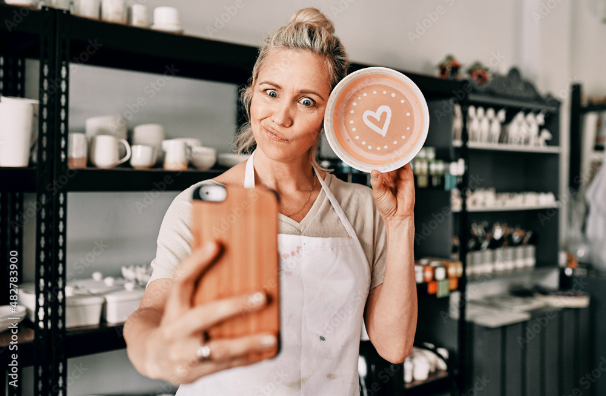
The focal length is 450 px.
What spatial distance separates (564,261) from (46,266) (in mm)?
3529

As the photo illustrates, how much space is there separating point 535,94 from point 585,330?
170 centimetres

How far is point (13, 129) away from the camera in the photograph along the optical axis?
51.5 inches

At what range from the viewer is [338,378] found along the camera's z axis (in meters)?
1.09

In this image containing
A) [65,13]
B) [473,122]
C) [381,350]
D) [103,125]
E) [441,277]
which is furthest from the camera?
[473,122]

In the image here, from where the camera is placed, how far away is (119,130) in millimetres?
1607

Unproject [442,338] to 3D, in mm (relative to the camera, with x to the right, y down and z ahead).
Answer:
(839, 842, 2709)

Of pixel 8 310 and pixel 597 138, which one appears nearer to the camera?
pixel 8 310

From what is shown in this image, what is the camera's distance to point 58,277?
1350mm

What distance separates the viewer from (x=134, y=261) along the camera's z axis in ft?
6.43

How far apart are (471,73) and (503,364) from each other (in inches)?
70.9

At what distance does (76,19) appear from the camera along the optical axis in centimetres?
134

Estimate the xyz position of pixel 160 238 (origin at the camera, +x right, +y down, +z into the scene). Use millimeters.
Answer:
(-278, 78, 878)

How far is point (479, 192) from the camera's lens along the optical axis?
10.1 ft

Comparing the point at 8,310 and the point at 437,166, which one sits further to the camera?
the point at 437,166

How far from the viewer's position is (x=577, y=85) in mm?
3639

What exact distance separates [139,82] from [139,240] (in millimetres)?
685

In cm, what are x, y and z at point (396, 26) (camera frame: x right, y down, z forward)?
(60, -110, 290)

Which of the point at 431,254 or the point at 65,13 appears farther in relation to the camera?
the point at 431,254

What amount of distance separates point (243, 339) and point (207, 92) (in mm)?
1800

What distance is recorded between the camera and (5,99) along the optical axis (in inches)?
52.0

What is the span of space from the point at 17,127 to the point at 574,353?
349 cm

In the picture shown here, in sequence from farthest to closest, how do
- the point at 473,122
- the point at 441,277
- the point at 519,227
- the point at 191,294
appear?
the point at 519,227 > the point at 473,122 > the point at 441,277 > the point at 191,294
